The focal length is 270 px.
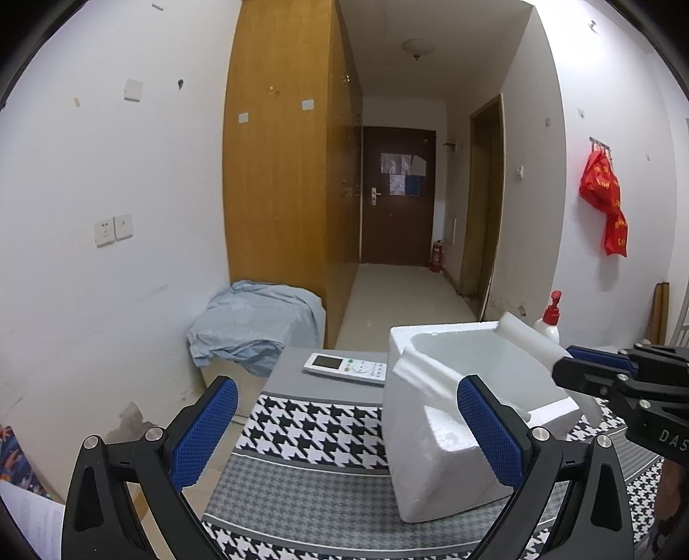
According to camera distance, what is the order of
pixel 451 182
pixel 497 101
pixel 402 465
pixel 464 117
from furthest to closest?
pixel 451 182, pixel 464 117, pixel 497 101, pixel 402 465

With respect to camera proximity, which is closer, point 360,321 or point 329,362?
point 329,362

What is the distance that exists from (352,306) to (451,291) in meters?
1.24

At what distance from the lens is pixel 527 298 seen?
1.42m

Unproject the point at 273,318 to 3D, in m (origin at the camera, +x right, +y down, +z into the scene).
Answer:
(-0.326, 0.082, 1.160)

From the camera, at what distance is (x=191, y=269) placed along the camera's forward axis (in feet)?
3.55

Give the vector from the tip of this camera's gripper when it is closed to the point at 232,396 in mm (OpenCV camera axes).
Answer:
(-49, 7, -27)

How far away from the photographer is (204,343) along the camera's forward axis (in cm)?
102.6

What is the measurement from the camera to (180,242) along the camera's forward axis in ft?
3.23

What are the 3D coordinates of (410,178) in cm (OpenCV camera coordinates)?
(89.8, -170.0, 338.4)

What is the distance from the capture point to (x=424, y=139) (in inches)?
123.08

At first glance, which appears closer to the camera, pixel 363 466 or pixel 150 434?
pixel 150 434

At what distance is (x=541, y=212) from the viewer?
1.21 m

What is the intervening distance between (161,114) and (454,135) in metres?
3.24

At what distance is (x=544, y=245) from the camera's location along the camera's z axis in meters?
1.21

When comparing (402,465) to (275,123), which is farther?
(275,123)

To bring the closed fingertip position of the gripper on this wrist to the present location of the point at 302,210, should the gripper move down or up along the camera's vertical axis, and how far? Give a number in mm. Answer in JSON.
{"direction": "up", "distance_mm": 488}

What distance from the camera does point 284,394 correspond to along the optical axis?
1.352 ft

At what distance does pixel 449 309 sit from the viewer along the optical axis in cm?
248.3

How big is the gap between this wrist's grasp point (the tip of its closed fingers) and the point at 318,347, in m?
1.26

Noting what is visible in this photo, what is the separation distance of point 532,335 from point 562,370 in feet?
0.10

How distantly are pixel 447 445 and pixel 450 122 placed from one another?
12.771ft

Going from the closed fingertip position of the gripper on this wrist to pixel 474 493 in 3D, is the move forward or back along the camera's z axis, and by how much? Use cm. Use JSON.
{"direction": "forward", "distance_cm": 3.9}

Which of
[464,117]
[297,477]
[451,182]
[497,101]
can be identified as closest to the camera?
[297,477]

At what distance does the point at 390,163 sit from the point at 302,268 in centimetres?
274.2

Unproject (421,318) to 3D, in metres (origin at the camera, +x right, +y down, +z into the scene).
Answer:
(0.673, 0.172, 2.311)

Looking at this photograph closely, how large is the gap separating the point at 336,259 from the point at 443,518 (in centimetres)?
161.6
